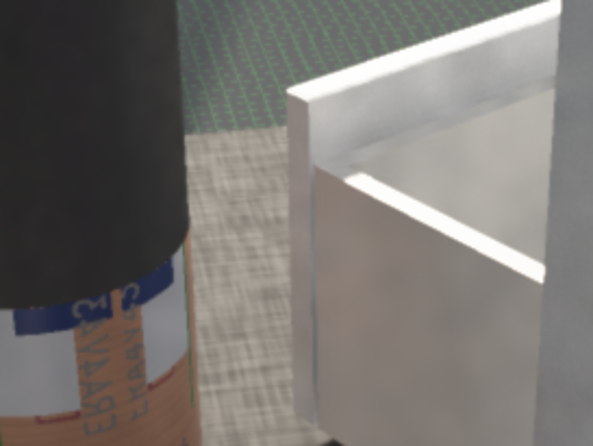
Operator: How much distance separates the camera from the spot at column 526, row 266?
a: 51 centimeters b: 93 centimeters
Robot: a
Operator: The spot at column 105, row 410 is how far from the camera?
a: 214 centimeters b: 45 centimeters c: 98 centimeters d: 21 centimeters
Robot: b
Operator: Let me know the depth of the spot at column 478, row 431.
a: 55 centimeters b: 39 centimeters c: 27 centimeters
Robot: a
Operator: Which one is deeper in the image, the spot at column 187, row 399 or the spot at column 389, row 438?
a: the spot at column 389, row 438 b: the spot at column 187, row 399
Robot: a
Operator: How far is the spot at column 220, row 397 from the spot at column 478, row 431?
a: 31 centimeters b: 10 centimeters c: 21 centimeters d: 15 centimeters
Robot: d
